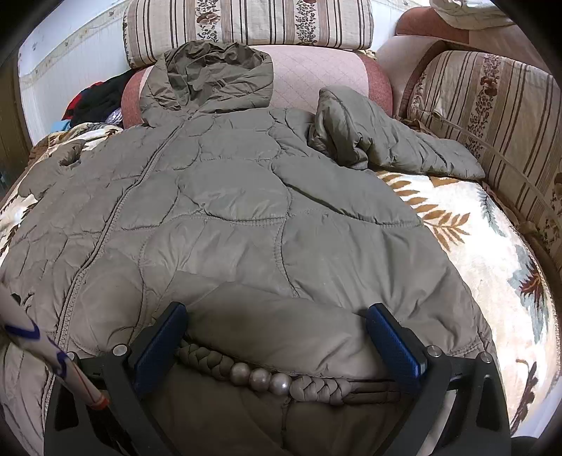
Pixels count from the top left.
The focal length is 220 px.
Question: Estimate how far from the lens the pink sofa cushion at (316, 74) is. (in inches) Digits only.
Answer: 16.4

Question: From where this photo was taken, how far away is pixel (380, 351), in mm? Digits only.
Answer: 80

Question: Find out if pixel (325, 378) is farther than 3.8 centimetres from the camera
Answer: Yes.

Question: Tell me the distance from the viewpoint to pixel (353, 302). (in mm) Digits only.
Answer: 109

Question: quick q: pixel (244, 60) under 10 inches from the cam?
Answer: No.

